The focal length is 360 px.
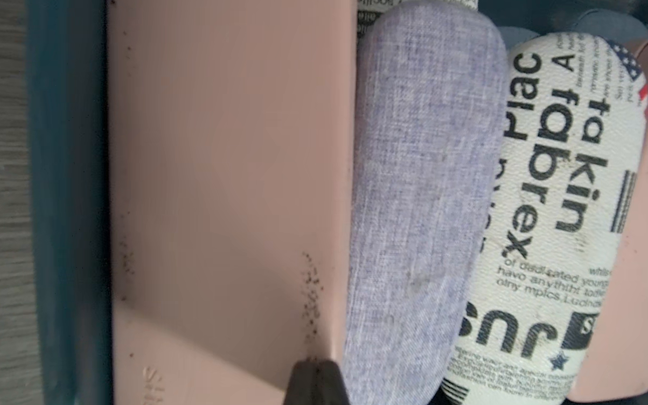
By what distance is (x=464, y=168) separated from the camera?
0.117 metres

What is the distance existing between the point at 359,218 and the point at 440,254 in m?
0.033

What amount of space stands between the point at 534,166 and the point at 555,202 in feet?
0.049

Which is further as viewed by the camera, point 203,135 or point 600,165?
point 600,165

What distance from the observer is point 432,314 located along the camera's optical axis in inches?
5.13

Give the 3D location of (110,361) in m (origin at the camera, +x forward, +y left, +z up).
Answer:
(0.105, 0.062, -0.043)

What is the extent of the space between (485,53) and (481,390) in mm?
127

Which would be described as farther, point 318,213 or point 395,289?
point 395,289

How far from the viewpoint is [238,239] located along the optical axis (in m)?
0.092

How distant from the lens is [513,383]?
0.156 m

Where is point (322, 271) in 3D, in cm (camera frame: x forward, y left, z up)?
(9.3, 0.0, -1.6)

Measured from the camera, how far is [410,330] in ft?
0.417

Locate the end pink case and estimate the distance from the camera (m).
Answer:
(229, 151), 0.089 m

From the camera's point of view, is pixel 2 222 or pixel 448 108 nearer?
pixel 448 108

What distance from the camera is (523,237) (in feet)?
0.468

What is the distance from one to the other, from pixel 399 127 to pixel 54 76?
0.087 metres

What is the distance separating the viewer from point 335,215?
9.2 cm

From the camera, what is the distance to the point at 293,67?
0.283 ft
